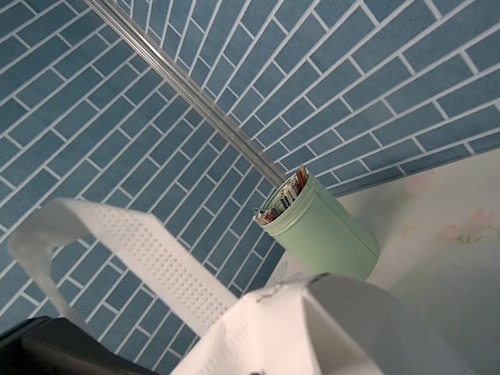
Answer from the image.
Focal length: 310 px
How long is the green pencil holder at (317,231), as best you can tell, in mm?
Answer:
approximately 157 millimeters
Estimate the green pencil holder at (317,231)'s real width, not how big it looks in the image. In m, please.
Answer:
approximately 0.099 meters
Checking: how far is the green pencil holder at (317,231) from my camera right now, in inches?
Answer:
approximately 17.0 inches
